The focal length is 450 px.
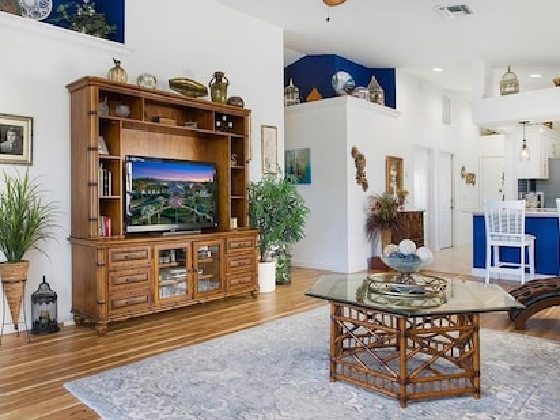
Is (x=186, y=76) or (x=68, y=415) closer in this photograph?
(x=68, y=415)

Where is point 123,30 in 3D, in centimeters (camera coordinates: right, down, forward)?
(-149, -170, 416)

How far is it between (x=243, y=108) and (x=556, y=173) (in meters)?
8.20

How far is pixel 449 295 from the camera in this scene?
2816 mm

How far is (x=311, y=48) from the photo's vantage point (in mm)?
6772

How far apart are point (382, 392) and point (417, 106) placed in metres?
7.05

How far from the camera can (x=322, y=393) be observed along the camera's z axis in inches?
100

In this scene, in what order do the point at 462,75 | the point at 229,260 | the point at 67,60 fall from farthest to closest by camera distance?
the point at 462,75 > the point at 229,260 > the point at 67,60

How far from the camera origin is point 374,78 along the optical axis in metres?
7.84

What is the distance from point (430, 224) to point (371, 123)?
3.00 m

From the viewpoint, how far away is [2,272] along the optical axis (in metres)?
3.20

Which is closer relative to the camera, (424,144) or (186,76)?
(186,76)

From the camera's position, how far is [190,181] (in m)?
4.41

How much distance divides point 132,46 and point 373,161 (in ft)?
14.3

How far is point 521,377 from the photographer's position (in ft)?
9.47

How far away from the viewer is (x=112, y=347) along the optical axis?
10.5 ft

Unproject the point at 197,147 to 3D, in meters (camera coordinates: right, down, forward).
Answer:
(-0.89, -0.67, 4.81)

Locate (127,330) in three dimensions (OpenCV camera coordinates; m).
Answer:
(-1.25, 0.99, 3.59)

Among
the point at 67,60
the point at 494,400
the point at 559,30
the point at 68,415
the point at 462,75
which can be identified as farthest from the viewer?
the point at 462,75

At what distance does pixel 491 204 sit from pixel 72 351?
199 inches

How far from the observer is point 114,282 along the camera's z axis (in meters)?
3.53

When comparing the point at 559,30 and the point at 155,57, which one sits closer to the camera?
the point at 155,57

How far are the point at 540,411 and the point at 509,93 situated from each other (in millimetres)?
5890
